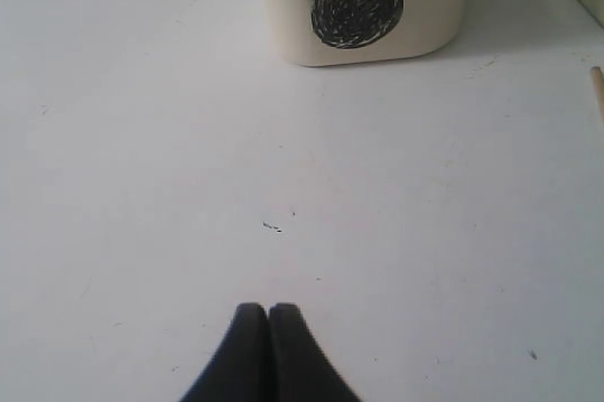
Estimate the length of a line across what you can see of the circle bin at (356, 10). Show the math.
Physical size ≈ 14.3 cm
Edges: (266, 9), (463, 9)
Size in pixels = 463 - 266 = 197 px
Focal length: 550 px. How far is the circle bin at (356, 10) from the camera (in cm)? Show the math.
Distance from the camera = focal length · physical size / size in pixels = 550 · 14.3 / 197 = 39.9 cm
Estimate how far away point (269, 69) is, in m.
0.460
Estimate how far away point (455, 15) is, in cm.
40.6
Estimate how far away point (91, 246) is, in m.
0.333
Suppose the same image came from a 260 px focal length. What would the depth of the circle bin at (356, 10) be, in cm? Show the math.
Distance from the camera = focal length · physical size / size in pixels = 260 · 14.3 / 197 = 18.9 cm
